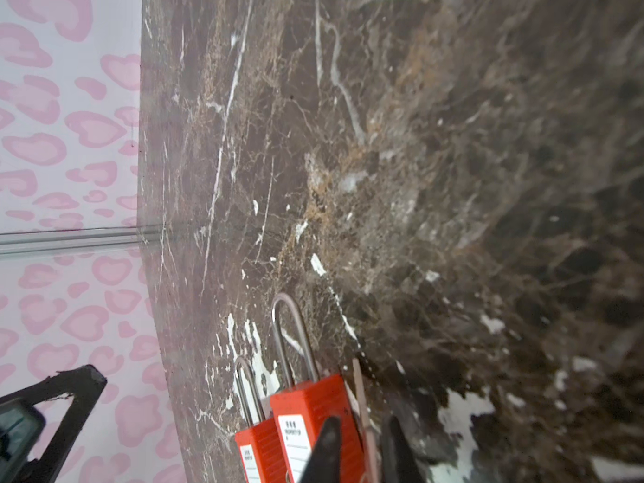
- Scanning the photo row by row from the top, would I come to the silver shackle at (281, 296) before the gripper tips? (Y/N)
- Y.
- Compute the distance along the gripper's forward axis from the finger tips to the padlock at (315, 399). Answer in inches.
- The remaining forward travel before the fingers are even with the padlock at (315, 399) is 1.0 in.
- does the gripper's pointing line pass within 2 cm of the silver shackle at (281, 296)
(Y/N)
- N
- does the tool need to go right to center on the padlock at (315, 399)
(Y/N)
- N
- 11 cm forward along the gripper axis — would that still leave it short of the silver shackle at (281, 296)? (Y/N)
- N
